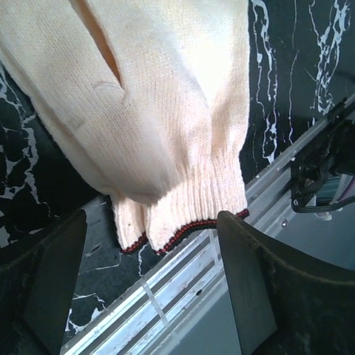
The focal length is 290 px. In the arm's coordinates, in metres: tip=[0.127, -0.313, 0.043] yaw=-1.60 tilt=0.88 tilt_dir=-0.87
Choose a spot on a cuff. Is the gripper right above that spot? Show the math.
Cuff: at (181, 199)
Going straight down, the gripper lands at: (128, 204)
Gap right in the image ≈ 0.030 m
Gap up in the image ≈ -0.001 m
Image right, in the arm's axes = (cos(yaw), sin(yaw)) = (cos(-1.60), sin(-1.60)) = (-0.029, -1.000)
Image up, in the arm's axes = (-sin(yaw), cos(yaw)) = (1.000, -0.029)
Move = gap right · image right + gap up · image up = 0.030 · (-0.029, -1.000) + (-0.001) · (1.000, -0.029) = (-0.002, -0.030) m
Goal = tip + move = (0.127, -0.313) + (-0.002, -0.030) = (0.125, -0.343) m
Distance to move = √((-0.002)² + (-0.030)²) = 0.030 m
Lined up (within 0.02 m)? 0.030 ≥ 0.02, so no
